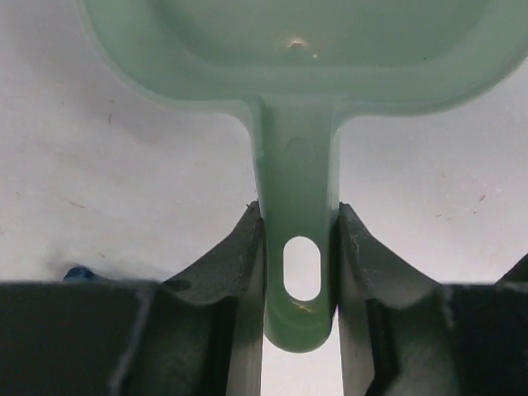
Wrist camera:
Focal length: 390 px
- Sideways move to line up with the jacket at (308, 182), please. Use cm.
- This photo doesn't show any jacket.
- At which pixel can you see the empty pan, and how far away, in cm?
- (315, 9), 14.9 centimeters
